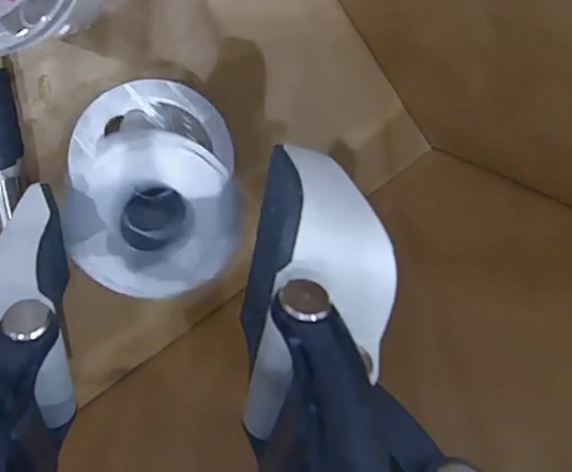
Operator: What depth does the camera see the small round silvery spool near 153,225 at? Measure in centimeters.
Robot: 14.0cm.
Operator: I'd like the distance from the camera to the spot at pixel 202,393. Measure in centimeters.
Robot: 19.7cm.
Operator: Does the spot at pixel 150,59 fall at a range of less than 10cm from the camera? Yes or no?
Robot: No.
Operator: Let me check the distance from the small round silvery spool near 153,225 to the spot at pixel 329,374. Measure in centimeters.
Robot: 7.6cm.
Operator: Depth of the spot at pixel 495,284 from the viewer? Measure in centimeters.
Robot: 15.8cm.
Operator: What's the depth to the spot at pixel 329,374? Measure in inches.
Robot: 3.2in.
